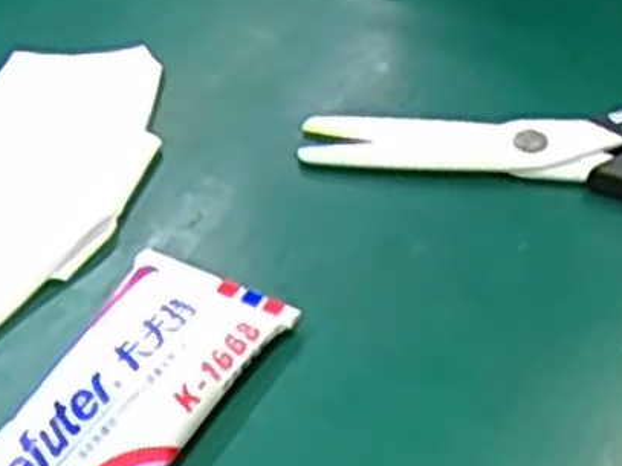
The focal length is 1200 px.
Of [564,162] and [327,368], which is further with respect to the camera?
[564,162]

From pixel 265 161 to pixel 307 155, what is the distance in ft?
0.047

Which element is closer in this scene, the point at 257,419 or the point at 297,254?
the point at 257,419

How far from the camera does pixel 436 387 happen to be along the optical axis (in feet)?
1.062

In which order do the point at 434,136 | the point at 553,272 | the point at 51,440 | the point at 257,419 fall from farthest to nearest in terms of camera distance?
the point at 434,136, the point at 553,272, the point at 257,419, the point at 51,440

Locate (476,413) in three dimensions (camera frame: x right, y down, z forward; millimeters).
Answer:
(44, 48, 316)

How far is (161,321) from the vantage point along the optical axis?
0.314m

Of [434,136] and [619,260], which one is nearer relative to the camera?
[619,260]

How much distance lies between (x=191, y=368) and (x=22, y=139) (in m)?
0.124

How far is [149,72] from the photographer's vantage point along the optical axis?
422 mm

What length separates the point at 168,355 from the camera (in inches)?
12.04

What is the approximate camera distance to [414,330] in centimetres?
33.9

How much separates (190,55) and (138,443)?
0.628ft

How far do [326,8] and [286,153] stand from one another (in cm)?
9.3

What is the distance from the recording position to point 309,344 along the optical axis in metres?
0.337

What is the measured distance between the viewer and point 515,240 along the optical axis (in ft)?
1.213

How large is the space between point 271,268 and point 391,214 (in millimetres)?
44

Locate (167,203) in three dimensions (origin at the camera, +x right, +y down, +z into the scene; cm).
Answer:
(-4.5, -0.9, 37.5)

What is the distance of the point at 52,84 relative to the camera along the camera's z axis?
0.412 m

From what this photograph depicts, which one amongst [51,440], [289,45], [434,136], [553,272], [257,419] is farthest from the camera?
[289,45]

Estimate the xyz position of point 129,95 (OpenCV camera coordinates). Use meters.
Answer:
(-0.062, -0.047, 0.409)

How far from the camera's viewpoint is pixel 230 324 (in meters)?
0.321

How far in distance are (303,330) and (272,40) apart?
15.1cm
